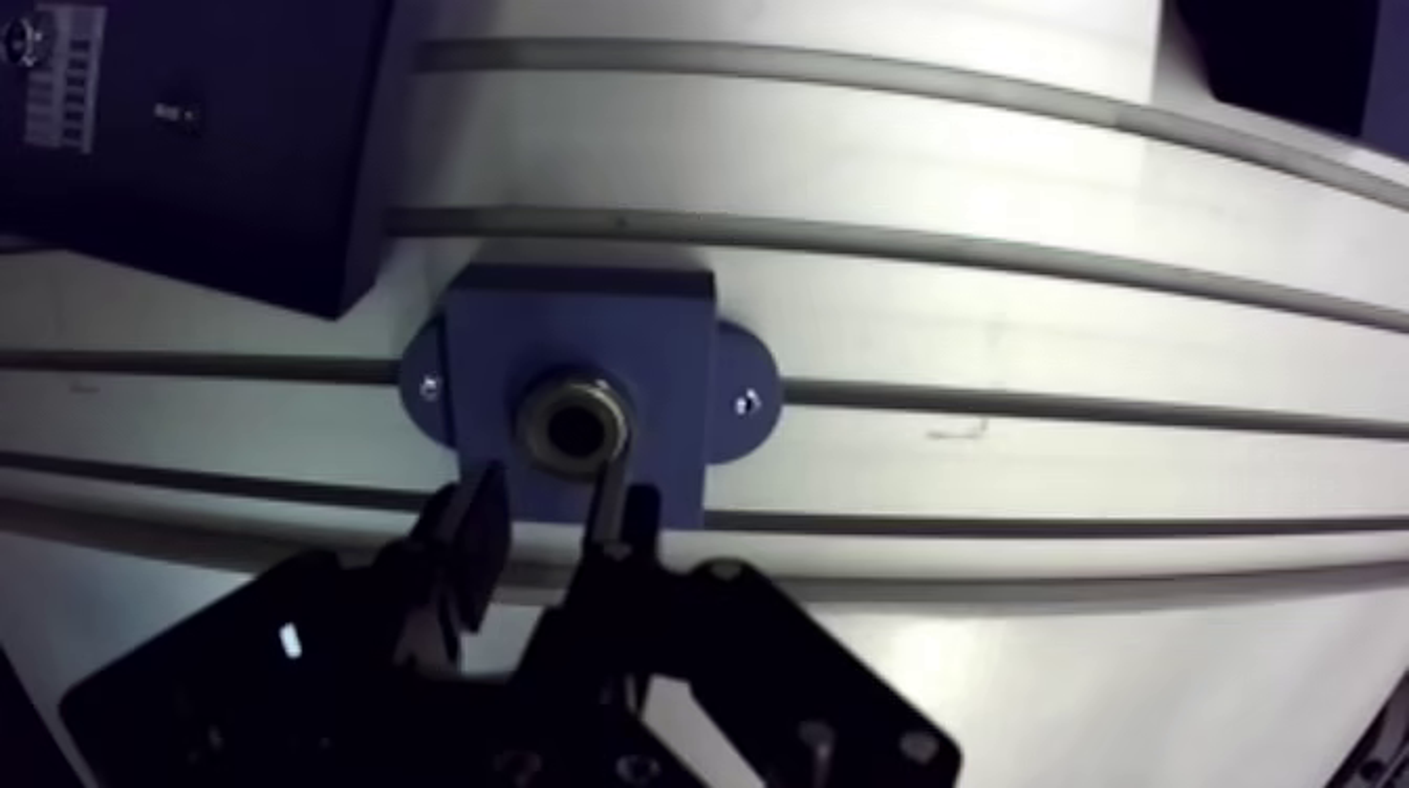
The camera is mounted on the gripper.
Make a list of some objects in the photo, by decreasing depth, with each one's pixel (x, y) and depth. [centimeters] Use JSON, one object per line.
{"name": "blue square block", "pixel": [651, 334], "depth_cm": 21.7}
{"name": "dark blue box", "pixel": [246, 147], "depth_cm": 20.7}

